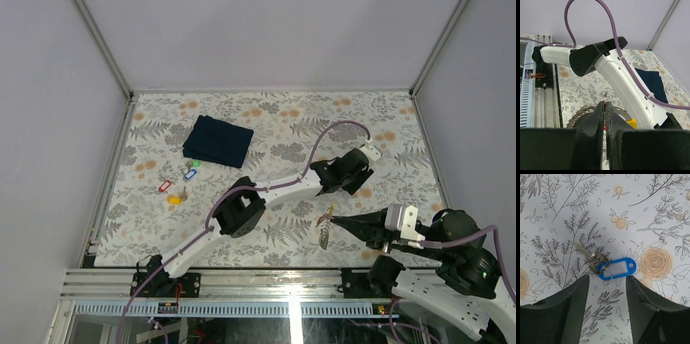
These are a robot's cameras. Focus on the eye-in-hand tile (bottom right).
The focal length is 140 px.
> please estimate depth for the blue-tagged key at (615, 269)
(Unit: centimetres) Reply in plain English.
The camera is 17.1 centimetres from the blue-tagged key at (615, 269).
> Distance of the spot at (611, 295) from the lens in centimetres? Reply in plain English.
Looks like 17.1 centimetres.
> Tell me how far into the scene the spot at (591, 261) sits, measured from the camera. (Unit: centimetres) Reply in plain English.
That's 17.3 centimetres.
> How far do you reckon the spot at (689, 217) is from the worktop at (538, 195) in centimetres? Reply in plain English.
That's roughly 19.4 centimetres.
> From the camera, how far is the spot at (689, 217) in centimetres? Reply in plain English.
16.6 centimetres, roughly.
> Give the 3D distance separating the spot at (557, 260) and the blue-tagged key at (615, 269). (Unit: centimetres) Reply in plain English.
The distance is about 7.5 centimetres.
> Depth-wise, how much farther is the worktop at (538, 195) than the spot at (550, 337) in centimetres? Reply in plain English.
12.0 centimetres.
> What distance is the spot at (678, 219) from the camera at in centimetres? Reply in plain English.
16.7 centimetres, roughly.
